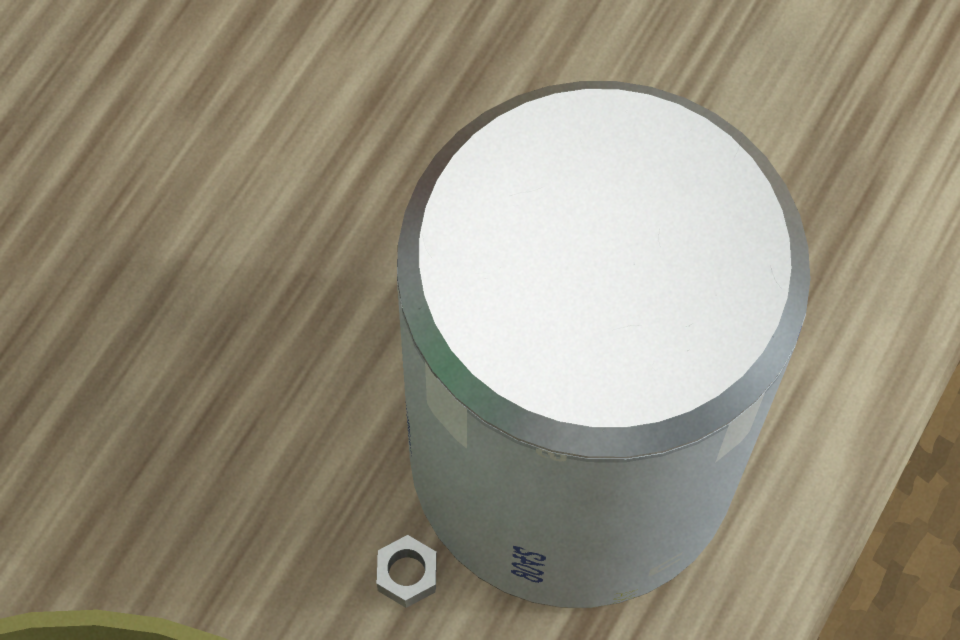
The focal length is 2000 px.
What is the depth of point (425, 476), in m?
0.42
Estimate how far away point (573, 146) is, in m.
0.36
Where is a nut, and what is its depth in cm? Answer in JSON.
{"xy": [406, 551], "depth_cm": 44.1}
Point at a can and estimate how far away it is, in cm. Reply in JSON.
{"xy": [592, 335], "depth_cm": 34.8}
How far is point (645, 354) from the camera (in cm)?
34.7
